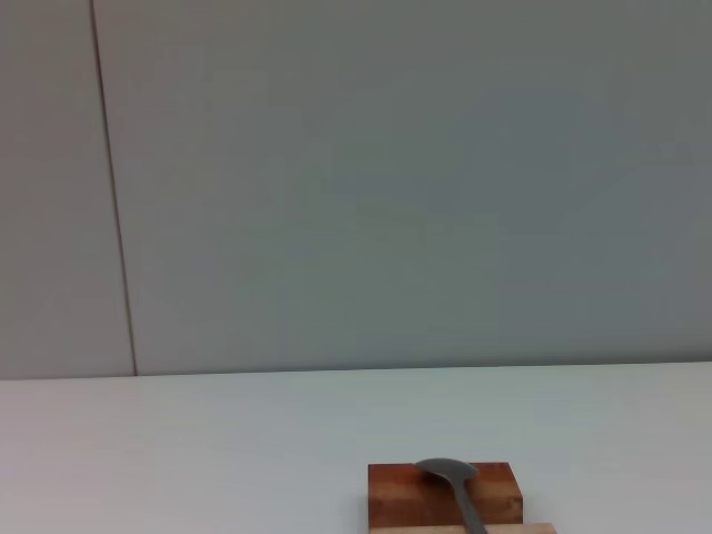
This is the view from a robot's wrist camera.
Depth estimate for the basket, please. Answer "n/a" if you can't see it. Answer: n/a
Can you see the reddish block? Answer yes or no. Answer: Yes.
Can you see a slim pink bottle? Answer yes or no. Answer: No.
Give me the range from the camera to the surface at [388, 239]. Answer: Around 45.5cm.
